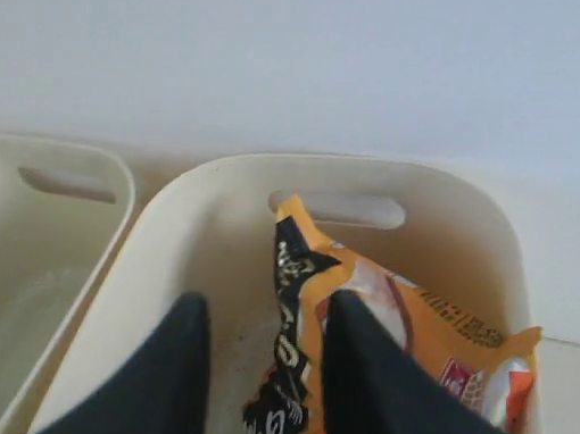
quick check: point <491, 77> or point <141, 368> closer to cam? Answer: point <141, 368>
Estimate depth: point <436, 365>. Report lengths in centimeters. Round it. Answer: roughly 23 cm
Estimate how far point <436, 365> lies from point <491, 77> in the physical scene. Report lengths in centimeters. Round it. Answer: roughly 12 cm
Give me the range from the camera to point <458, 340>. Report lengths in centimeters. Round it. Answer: roughly 24 cm
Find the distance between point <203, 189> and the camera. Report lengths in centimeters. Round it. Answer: roughly 31 cm
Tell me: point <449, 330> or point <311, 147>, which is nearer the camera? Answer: point <449, 330>
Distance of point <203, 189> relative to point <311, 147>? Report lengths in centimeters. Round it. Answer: roughly 7 cm
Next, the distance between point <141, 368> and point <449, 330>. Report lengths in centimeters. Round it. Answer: roughly 18 cm
